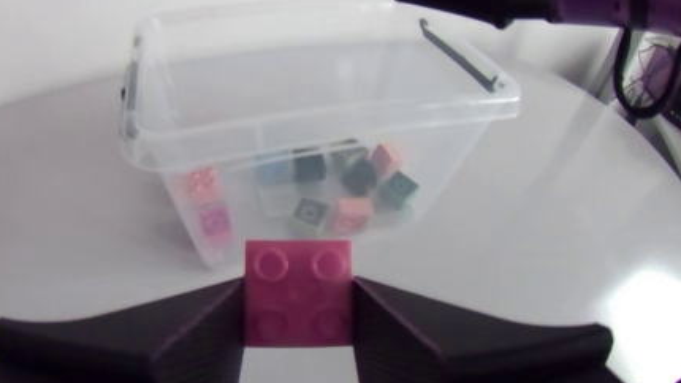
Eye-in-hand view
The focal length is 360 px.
What depth would a depth sensor at the camera report for the pink brick at column 301, row 268? Report lengths in centimetres. Leave out the unit. If it isn't there, say "missing".
=> 10.1
Which is nearest the camera out of the surface at column 182, row 279 and the surface at column 377, row 238?
=> surface at column 182, row 279
In the actual world, the surface at column 149, row 140 is how far from the surface at column 151, row 32? Report lengths in centimetres. Leave out the unit.
=> 15.8
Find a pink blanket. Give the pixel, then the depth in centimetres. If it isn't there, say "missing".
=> missing
